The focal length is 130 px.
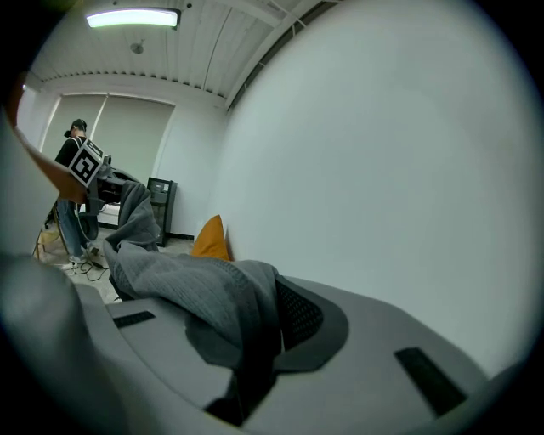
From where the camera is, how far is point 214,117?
78.17 inches

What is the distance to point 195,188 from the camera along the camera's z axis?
208.3cm

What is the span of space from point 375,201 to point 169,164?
267.4 cm

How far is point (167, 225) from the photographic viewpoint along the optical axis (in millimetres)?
1694

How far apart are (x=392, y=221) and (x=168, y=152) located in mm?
2777

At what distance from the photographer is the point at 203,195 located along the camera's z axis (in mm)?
2177

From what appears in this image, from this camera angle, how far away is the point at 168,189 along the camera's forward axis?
5.059 feet

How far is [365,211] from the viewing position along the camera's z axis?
0.699 feet

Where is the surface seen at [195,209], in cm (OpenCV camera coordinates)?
(-141.9, -11.0, 214.9)

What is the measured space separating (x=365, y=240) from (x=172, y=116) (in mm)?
3034

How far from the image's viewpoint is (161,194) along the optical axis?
1.495 m

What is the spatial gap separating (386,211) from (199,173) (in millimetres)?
2531

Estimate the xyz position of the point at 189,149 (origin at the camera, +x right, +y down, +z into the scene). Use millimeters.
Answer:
(-1467, -1167, 1911)

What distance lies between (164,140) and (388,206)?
112.76 inches

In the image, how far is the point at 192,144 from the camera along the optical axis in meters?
1.911

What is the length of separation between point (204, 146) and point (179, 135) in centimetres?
50.6

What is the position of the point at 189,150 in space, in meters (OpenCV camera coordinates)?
(-1.467, -1.153, 1.916)

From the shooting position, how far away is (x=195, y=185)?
208.0cm
